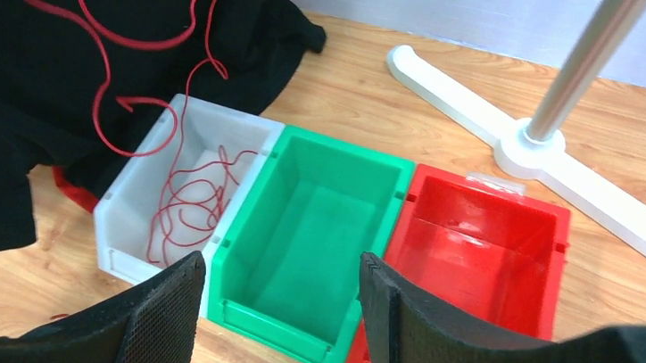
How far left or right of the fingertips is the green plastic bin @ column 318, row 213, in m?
0.026 m right to line up with the green plastic bin @ column 318, row 213.

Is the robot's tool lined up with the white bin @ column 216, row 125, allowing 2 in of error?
No

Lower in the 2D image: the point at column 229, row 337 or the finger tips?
In the 2D image, the point at column 229, row 337 appears lower than the finger tips.

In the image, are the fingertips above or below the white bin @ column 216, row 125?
In the image, the fingertips are below the white bin @ column 216, row 125.

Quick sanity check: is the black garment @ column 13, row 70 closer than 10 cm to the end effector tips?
No

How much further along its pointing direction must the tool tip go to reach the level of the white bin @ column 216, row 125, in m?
0.231 m.

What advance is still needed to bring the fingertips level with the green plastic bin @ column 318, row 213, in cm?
17.1 cm ahead.

